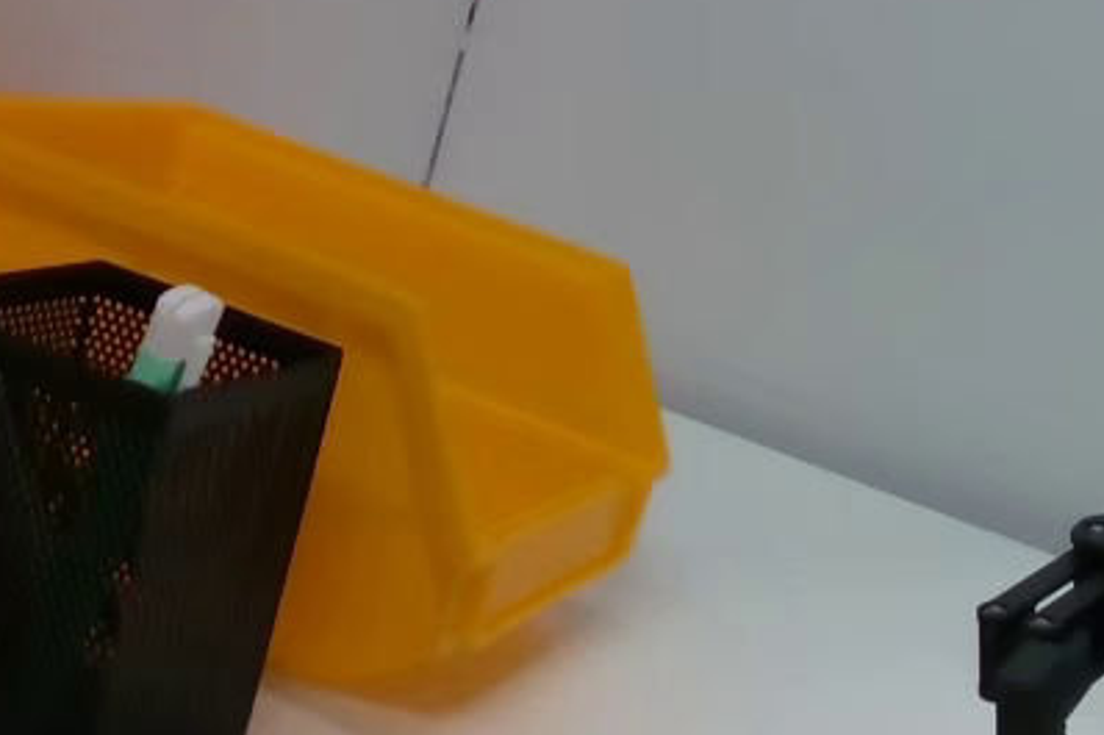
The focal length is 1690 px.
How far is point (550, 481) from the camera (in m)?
0.575
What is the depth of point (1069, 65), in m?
0.857
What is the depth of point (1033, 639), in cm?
41.0
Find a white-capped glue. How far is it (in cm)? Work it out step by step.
Position in the image: (178, 328)
Endpoints: (158, 392), (199, 289)
Apparent size = sqrt((199 - 158)^2 + (392 - 289)^2) = 111 px
True size ≈ 2.3 cm
Depth = focal length * true size / apparent size = 1690 * 2.3 / 111 = 35.0 cm
